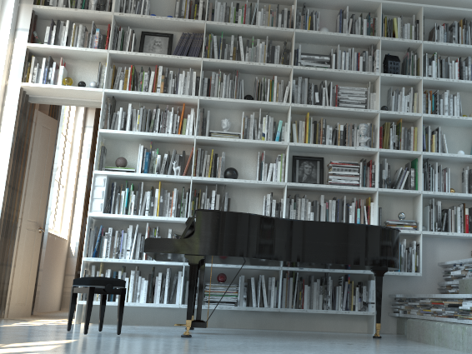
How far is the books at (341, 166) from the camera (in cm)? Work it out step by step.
Endpoints: (327, 165), (359, 165)
Actual size ≈ 29.6 cm
Size in the image = 359 - 327 = 32 px
Focal length ≈ 740 px
Depth = focal length · actual size / size in the image = 740 · 29.6 / 32 = 684.5 cm
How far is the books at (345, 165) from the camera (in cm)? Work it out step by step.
Endpoints: (328, 165), (359, 164)
Actual size ≈ 29.5 cm
Size in the image = √((359 - 328)² + (165 - 164)²) = 31 px
Depth = focal length · actual size / size in the image = 740 · 29.5 / 31 = 704.2 cm
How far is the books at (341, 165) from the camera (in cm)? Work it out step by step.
Endpoints: (328, 165), (359, 164)
Actual size ≈ 29.7 cm
Size in the image = √((359 - 328)² + (165 - 164)²) = 31 px
Depth = focal length · actual size / size in the image = 740 · 29.7 / 31 = 709.0 cm
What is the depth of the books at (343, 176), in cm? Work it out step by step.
Endpoints: (328, 175), (359, 176)
Actual size ≈ 29.4 cm
Size in the image = √((359 - 328)² + (176 - 175)²) = 31 px
Depth = focal length · actual size / size in the image = 740 · 29.4 / 31 = 701.8 cm
